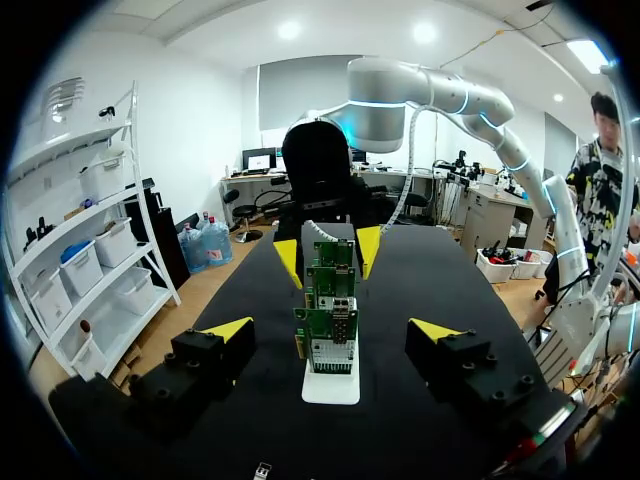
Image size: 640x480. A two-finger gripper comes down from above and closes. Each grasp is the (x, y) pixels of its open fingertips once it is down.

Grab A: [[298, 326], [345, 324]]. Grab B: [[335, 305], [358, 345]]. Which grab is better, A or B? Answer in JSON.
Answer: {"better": "B", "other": "too_narrow"}

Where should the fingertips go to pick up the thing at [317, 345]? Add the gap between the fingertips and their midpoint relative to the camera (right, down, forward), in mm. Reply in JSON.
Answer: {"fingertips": [[293, 317], [362, 327]], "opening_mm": 74, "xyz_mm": [-3, 82, 210]}

